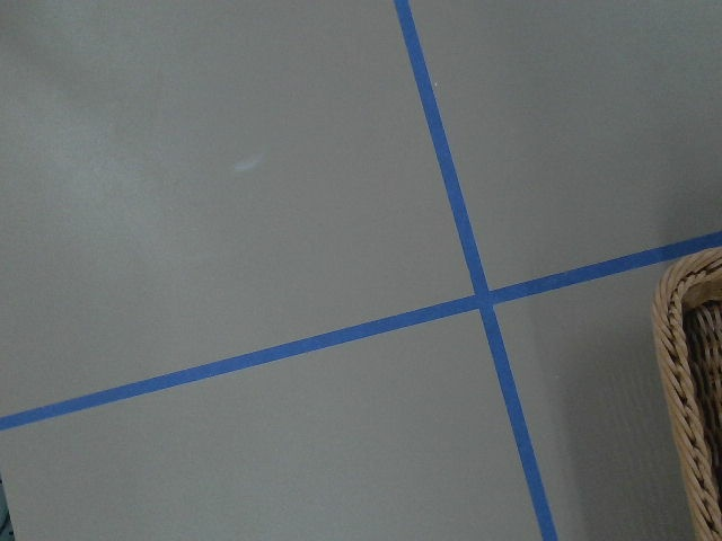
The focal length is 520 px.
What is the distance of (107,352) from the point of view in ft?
1.357

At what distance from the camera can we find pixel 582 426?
0.364 m

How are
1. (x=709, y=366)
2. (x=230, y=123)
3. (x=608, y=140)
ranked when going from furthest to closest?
(x=230, y=123)
(x=608, y=140)
(x=709, y=366)

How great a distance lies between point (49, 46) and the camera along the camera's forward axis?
16.92 inches

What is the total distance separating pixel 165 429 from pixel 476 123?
1.084ft

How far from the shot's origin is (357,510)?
38.3 centimetres

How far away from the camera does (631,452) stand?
0.359 metres

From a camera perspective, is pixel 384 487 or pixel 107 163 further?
pixel 107 163

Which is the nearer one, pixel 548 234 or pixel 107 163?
pixel 548 234

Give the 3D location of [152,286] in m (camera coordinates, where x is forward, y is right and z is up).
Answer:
(0.410, -0.163, -0.011)

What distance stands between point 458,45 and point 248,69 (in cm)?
16.0

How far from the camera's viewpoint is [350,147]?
39.3 cm

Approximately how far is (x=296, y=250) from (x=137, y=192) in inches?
5.43

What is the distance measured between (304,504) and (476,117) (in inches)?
12.28

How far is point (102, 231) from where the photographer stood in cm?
41.8

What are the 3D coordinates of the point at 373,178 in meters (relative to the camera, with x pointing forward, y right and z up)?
(0.390, 0.010, 0.070)

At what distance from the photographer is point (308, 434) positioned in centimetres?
39.0

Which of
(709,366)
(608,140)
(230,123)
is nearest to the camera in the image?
(709,366)

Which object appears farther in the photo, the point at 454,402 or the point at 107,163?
the point at 107,163

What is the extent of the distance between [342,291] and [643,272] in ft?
0.695

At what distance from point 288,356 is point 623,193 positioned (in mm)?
268

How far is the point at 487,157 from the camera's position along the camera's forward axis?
1.244ft

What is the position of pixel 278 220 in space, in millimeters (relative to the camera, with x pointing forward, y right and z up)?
(399, -63, 40)
